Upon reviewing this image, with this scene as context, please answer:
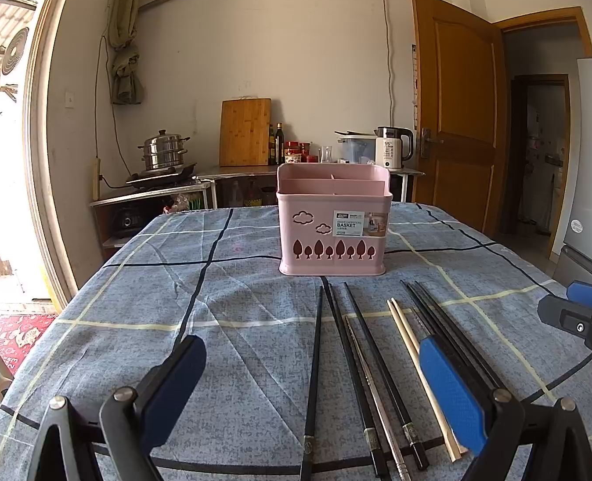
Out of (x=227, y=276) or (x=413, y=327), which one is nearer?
(x=413, y=327)

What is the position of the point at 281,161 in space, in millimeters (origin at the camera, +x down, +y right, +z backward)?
(-489, -94, -1624)

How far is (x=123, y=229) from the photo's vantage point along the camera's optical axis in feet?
4.384

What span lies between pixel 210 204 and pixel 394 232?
39.54 inches

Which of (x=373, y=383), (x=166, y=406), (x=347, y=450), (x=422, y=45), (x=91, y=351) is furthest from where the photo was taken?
(x=422, y=45)

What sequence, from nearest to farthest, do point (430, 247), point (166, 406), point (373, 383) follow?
point (166, 406) → point (373, 383) → point (430, 247)

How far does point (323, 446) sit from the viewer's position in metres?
0.136

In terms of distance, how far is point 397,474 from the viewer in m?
0.109

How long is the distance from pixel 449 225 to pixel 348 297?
15.20 inches

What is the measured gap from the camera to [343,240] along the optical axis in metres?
0.342

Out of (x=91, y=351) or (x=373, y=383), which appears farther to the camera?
(x=91, y=351)

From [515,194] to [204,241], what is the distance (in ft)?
11.335

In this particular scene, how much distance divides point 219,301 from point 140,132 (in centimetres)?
172.4

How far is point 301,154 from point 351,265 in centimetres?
134.1

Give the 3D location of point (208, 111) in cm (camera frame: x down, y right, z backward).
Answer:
(-82.6, -55.9, -152.1)

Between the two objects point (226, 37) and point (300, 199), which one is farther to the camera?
point (226, 37)

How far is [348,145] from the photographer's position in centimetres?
149.4

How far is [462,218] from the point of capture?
61.56 inches

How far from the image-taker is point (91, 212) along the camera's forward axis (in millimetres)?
1156

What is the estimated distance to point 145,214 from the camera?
1352 millimetres

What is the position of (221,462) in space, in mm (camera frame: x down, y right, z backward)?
(137, -50, -121)

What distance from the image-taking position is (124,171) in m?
1.467

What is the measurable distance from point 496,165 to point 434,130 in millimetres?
595
